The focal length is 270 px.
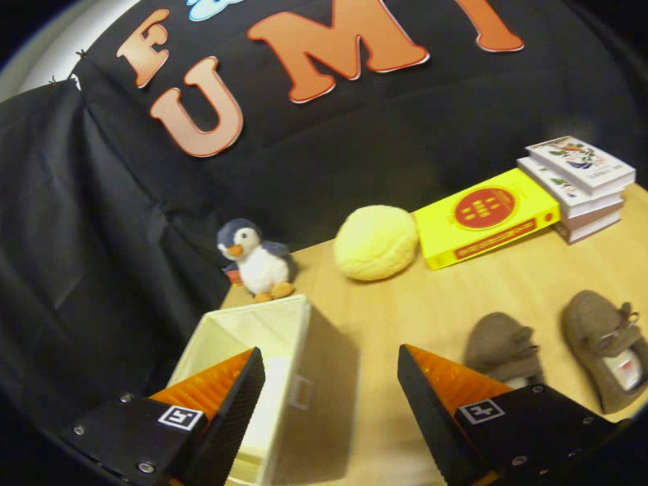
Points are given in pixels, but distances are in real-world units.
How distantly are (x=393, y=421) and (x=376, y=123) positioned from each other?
0.69m

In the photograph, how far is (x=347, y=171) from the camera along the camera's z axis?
0.70 m

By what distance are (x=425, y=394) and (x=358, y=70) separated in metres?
0.69

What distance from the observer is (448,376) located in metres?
0.10

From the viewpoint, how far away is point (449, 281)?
1.423 feet

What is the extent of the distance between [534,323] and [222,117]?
88.9cm

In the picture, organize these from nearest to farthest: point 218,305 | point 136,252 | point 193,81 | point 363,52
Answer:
point 363,52, point 193,81, point 136,252, point 218,305

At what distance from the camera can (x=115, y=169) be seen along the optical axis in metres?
0.77

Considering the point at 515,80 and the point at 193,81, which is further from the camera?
the point at 193,81

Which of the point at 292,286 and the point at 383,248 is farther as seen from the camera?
the point at 292,286

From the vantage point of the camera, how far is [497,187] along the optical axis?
0.47 meters

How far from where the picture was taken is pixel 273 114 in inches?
24.49

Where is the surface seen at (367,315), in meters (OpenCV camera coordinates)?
(0.078, 0.150, 0.459)

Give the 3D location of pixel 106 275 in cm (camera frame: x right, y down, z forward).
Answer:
(-75.3, 13.0, 69.1)

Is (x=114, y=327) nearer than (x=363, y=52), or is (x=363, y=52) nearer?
(x=363, y=52)

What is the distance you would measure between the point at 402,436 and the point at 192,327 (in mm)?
882

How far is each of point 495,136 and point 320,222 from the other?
593mm

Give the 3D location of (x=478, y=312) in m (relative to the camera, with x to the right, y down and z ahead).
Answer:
(0.239, 0.124, 0.352)

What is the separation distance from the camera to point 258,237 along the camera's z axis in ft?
1.94

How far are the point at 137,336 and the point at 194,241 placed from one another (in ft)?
1.56

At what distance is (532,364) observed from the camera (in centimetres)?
18.7

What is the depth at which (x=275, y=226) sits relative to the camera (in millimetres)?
882

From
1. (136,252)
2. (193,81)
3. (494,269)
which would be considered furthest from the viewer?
(136,252)
